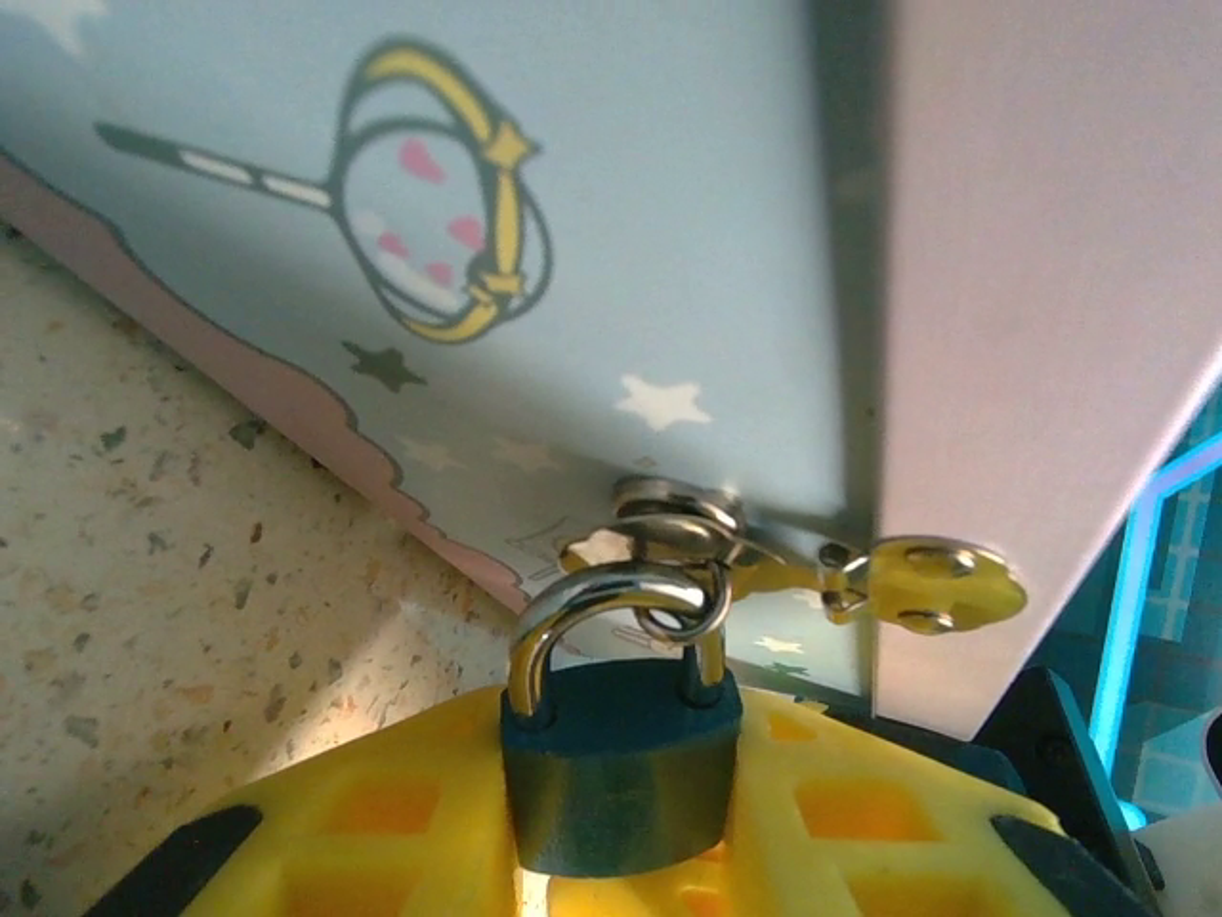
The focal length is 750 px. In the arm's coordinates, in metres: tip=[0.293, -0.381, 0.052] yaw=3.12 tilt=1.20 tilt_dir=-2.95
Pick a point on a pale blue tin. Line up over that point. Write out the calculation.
Pale blue tin: pixel (631, 249)
Where the gripper would land: (375, 667)
Error right in the picture ≈ -0.034 m (measured parallel to the ground, though from here the point appears right of the landing spot)
Error up in the picture ≈ 0.058 m
Picture right, in the arm's axes = (cos(yaw), sin(yaw)) = (cos(3.12), sin(3.12)) = (-1.000, 0.022)
Picture up, in the arm's axes = (-sin(yaw), cos(yaw)) = (-0.022, -1.000)
Move = error right * picture right + error up * picture up = -0.034 * (-1.000, 0.022) + 0.058 * (-0.022, -1.000) = (0.033, -0.059) m
Goal = tip + move = (0.293, -0.381) + (0.033, -0.059) = (0.326, -0.440) m
Length of the move = sqrt(0.033^2 + (-0.059)^2) = 0.068 m
Already lined up (within 0.02 m)? 0.068 >= 0.02, so no
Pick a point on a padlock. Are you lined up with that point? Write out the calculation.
Padlock: pixel (615, 774)
Where the gripper would land: (375, 667)
Error right in the picture ≈ -0.019 m (measured parallel to the ground, though from here the point appears right of the landing spot)
Error up in the picture ≈ 0.010 m (measured parallel to the ground, though from here the point appears below the landing spot)
Picture right, in the arm's axes = (cos(yaw), sin(yaw)) = (cos(3.12), sin(3.12)) = (-1.000, 0.022)
Picture up, in the arm's axes = (-sin(yaw), cos(yaw)) = (-0.022, -1.000)
Move = error right * picture right + error up * picture up = -0.019 * (-1.000, 0.022) + 0.010 * (-0.022, -1.000) = (0.019, -0.010) m
Goal = tip + move = (0.293, -0.381) + (0.019, -0.010) = (0.312, -0.391) m
Length of the move = sqrt(0.019^2 + (-0.010)^2) = 0.021 m
Lined up (within 0.02 m)? 0.021 >= 0.02, so no
